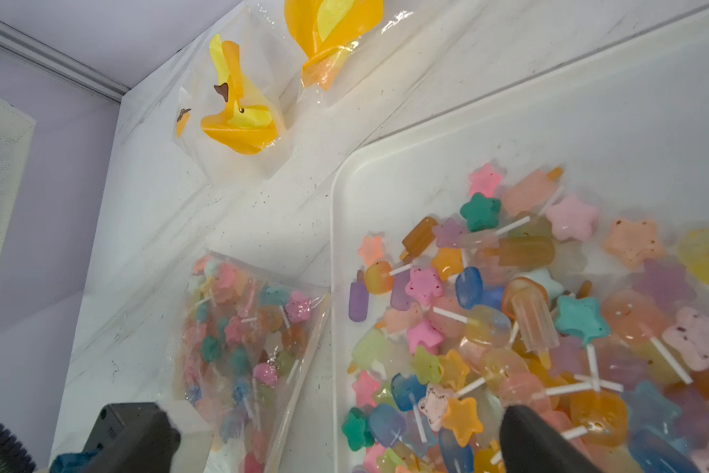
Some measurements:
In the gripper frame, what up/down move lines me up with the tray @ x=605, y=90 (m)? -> The gripper's vertical error to the tray @ x=605, y=90, expressed in its own frame, is 0.058 metres up.
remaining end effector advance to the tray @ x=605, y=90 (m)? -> The approach-axis offset between the TCP and the tray @ x=605, y=90 is 0.150 metres.
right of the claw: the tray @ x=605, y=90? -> yes
